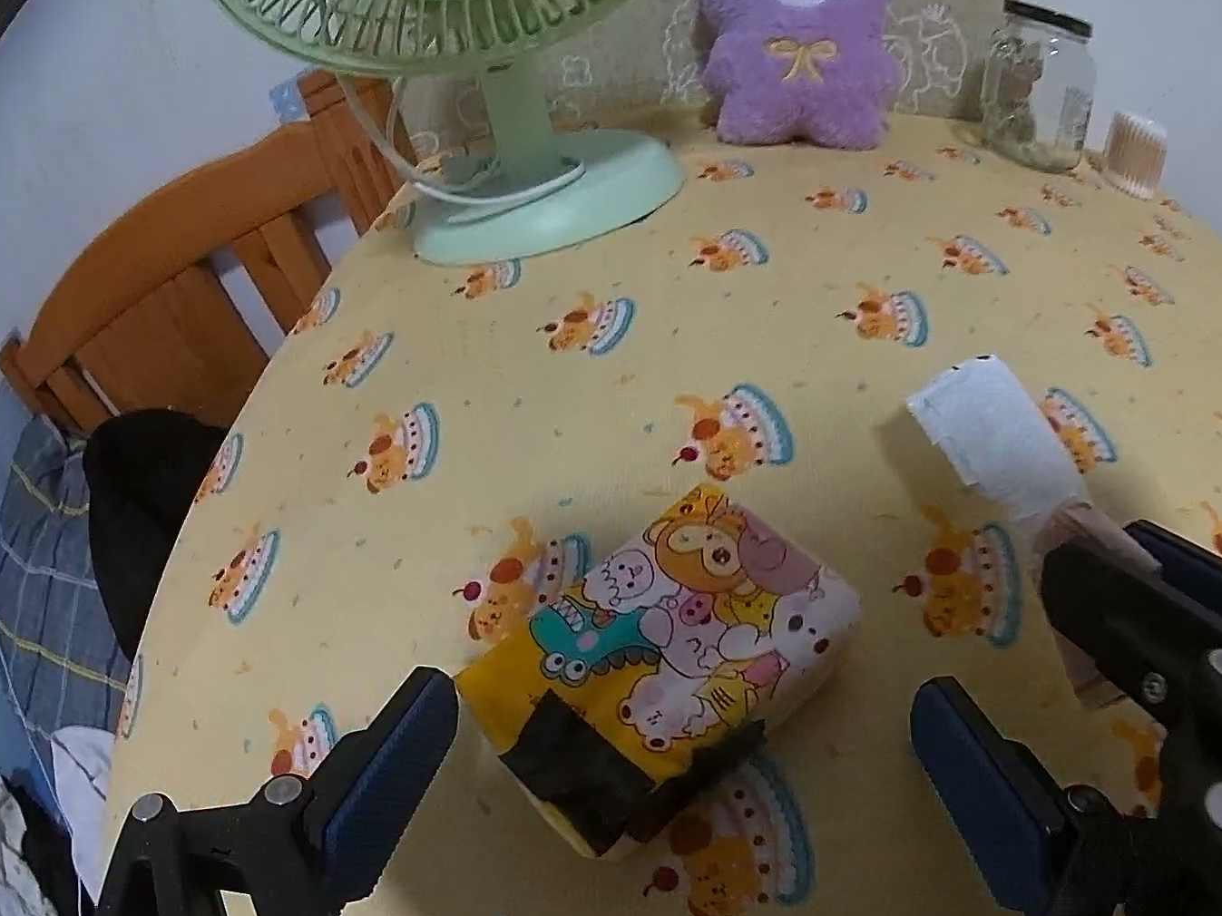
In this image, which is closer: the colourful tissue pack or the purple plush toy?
The colourful tissue pack.
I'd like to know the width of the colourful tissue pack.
5.1 cm.
